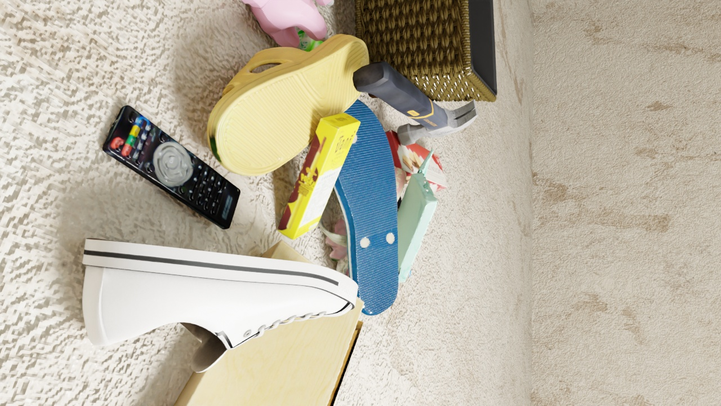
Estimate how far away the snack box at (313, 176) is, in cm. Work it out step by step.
Edges: (344, 113), (293, 239)
True size parallel to the image plane ≈ 15.7 cm
Size in the image = √((344 − 293)² + (239 − 113)²) = 136 px
Focal length ≈ 520 px
Depth = focal length × true size / size in the image = 520 × 15.7 / 136 = 60.0 cm
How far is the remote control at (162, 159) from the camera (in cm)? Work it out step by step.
Edges: (112, 125), (235, 208)
True size parallel to the image plane ≈ 13.2 cm
Size in the image = √((235 − 112)² + (208 − 125)²) = 148 px
Depth = focal length × true size / size in the image = 520 × 13.2 / 148 = 46.4 cm
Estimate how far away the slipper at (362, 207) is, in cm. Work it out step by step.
Edges: (358, 99), (372, 314)
True size parallel to the image plane ≈ 29.0 cm
Size in the image = √((372 − 358)² + (314 − 99)²) = 215 px
Depth = focal length × true size / size in the image = 520 × 29.0 / 215 = 70.1 cm
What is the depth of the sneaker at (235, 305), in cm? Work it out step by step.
Edges: (83, 277), (353, 307)
True size parallel to the image plane ≈ 22.9 cm
Size in the image = √((353 − 83)² + (307 − 277)²) = 272 px
Depth = focal length × true size / size in the image = 520 × 22.9 / 272 = 43.8 cm
